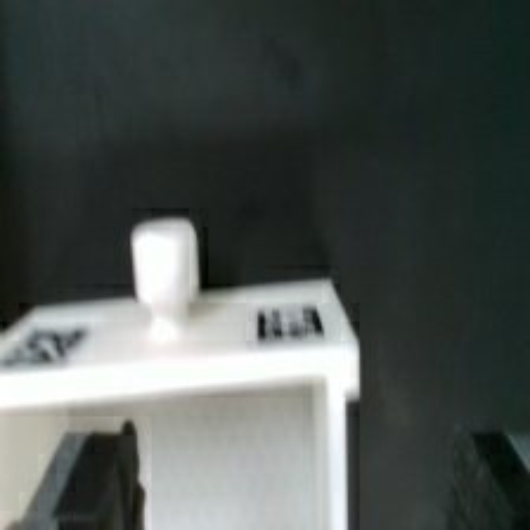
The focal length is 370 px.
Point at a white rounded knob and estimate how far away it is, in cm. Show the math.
Pixel: (164, 251)
Edges: (136, 278), (197, 278)
Apparent span = 197 - 136 = 61 px
True span: about 1.7 cm
Distance from the camera = focal length * true span / apparent span = 370 * 1.7 / 61 = 10.3 cm
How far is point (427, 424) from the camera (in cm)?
15.2
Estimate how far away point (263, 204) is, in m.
0.138
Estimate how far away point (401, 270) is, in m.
0.143
